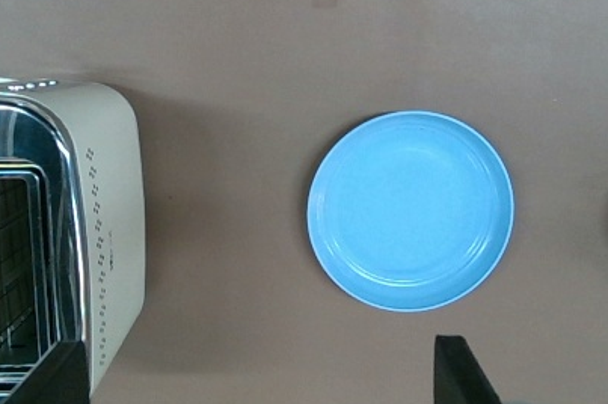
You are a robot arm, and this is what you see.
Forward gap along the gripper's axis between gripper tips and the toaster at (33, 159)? It's 22.0 centimetres.
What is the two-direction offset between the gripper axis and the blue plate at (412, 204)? Move 11.8 centimetres to the right and 4.8 centimetres down.
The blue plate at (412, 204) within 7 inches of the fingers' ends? No.
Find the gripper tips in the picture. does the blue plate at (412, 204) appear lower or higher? The blue plate at (412, 204) is higher in the picture.
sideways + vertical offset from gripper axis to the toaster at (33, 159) To line the gripper up with the toaster at (33, 159) in its own frame, it should move 16.6 centimetres to the left and 2.3 centimetres up.
